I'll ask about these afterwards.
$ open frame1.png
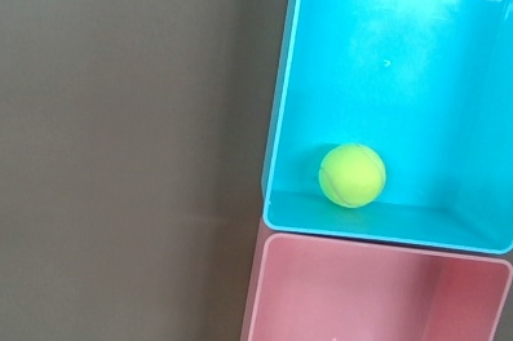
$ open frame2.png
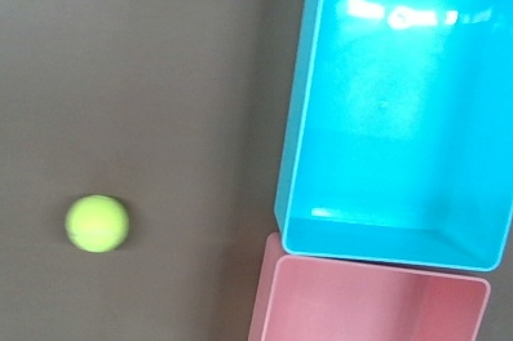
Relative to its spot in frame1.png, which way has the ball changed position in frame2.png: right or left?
Left.
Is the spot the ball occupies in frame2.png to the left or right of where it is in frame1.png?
Left.
